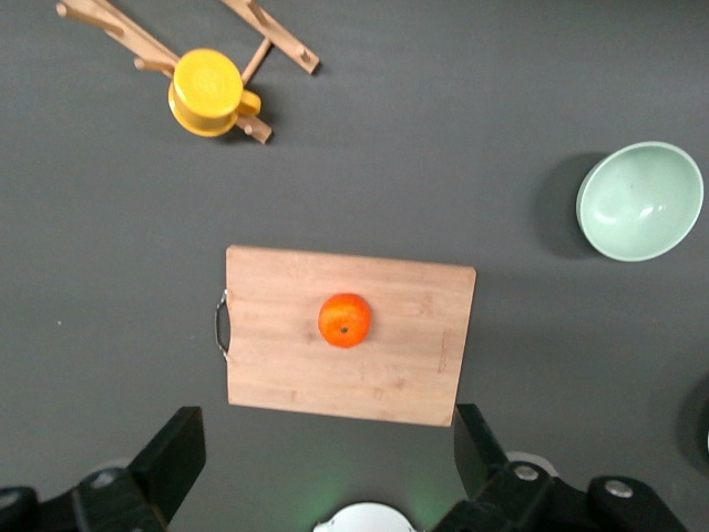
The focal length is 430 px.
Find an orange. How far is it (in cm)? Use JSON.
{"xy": [346, 315], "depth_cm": 52.7}
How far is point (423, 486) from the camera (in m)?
0.67
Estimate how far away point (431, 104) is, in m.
0.52
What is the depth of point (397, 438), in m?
0.65
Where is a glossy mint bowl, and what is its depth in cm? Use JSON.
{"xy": [638, 202], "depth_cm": 52.9}
